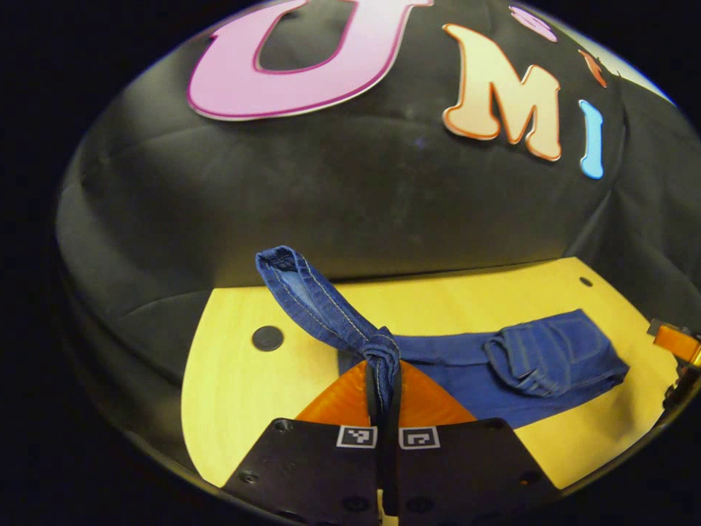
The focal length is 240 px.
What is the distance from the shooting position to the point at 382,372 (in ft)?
0.380

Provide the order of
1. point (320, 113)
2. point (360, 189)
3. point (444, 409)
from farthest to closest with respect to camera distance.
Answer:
1. point (360, 189)
2. point (320, 113)
3. point (444, 409)

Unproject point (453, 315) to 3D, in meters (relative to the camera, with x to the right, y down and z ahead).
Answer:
(0.193, 0.114, 0.401)

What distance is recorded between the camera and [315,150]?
0.274 metres

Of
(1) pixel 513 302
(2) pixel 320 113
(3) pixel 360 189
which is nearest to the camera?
(2) pixel 320 113

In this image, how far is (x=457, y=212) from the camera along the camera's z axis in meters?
0.371

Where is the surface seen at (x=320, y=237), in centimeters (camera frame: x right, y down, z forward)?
(-4.9, -4.5, 37.0)

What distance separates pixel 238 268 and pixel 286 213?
0.153m

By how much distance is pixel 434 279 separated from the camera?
491 millimetres

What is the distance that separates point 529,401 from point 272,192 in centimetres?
50.2

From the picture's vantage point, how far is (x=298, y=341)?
357 mm

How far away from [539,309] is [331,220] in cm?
48.9

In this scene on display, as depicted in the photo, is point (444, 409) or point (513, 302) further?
point (513, 302)

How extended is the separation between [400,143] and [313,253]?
0.239 m

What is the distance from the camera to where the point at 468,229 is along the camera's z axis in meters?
0.402

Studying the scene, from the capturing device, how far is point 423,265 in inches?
17.78

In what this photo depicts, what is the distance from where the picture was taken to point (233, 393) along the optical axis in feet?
0.853

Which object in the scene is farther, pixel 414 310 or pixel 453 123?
pixel 414 310

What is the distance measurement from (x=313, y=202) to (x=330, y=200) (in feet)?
0.081

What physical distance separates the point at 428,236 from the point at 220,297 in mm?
445

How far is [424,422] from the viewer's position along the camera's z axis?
0.069 metres

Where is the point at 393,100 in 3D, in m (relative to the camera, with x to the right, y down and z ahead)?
(0.045, -0.245, 0.235)
